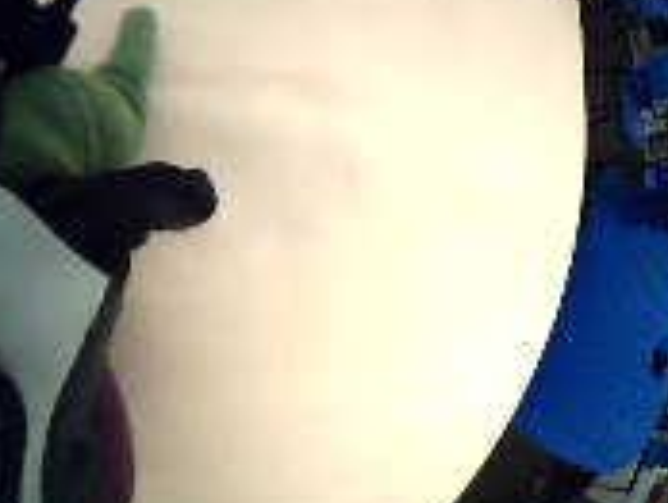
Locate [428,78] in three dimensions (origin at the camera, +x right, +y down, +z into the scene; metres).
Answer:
(0.043, -0.088, 0.127)

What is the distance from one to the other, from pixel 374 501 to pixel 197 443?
10.0cm

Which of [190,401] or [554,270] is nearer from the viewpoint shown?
[190,401]

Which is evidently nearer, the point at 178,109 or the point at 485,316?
the point at 178,109

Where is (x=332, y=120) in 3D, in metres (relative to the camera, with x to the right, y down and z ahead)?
(-0.002, -0.052, 0.112)

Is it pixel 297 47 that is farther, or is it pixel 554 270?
pixel 554 270

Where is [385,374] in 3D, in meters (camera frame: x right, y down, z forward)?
(0.022, 0.057, 0.126)

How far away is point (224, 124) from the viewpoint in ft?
0.321

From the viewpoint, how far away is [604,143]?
4.528 ft

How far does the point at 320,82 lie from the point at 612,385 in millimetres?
510

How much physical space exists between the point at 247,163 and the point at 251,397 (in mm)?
88

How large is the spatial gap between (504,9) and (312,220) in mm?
215

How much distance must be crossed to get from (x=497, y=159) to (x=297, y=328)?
0.463 ft

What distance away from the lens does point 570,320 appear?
1.155 ft

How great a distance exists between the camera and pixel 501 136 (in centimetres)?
14.7

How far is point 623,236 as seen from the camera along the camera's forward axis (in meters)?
0.316

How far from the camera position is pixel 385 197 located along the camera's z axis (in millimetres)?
121

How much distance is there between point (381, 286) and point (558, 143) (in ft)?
0.624

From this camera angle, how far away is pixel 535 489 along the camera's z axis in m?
1.244

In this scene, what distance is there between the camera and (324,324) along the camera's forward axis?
0.115m

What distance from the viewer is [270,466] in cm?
10.8
